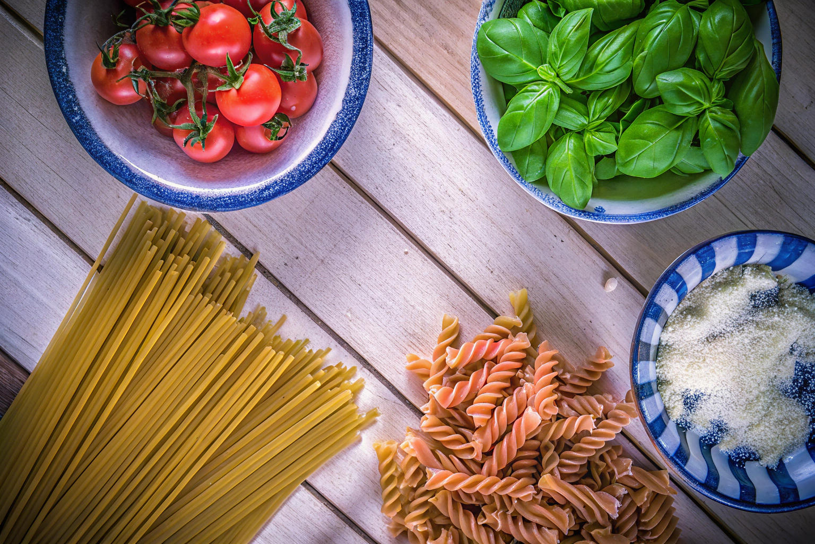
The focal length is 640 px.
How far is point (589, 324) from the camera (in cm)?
30.6
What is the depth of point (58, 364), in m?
0.281
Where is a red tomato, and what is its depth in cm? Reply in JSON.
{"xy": [251, 98], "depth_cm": 23.0}
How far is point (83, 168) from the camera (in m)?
0.298
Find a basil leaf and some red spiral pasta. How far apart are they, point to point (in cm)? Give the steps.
Basil leaf: at (755, 100), depth ≈ 23.3 cm
Red spiral pasta: at (480, 484), depth ≈ 28.1 cm
Gap in the image plane ≈ 18.2 cm
Depth gap = 28.1 − 23.3 = 4.8 cm
Distance = √(gap in the image plane² + depth gap²) = √(18.2² + 4.8²) = 18.8 cm
